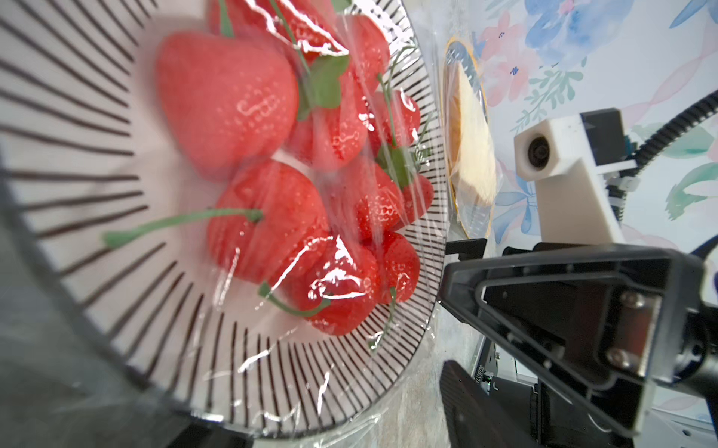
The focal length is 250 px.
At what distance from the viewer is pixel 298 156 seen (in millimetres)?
94

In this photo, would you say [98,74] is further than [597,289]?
No

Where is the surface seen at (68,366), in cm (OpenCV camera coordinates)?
(-7.7, 3.5, 6.7)

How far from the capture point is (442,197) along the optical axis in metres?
0.185

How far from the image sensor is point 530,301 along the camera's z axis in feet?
0.373

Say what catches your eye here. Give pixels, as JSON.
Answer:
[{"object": "clear plastic wrap", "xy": [334, 279]}]

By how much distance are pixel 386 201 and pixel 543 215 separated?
129mm

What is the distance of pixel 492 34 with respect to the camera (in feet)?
1.587

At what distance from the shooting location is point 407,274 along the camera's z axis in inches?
5.23

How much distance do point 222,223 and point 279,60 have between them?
0.165 feet

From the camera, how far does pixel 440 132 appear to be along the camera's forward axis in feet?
0.620

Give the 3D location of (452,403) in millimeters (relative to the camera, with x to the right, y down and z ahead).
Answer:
(33, 56, 85)

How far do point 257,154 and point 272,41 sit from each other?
36 millimetres

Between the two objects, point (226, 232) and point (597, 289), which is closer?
point (226, 232)

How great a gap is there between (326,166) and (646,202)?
620 mm

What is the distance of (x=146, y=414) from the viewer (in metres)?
0.080

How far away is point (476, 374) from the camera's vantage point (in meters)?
0.365

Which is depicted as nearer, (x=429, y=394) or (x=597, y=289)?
(x=597, y=289)
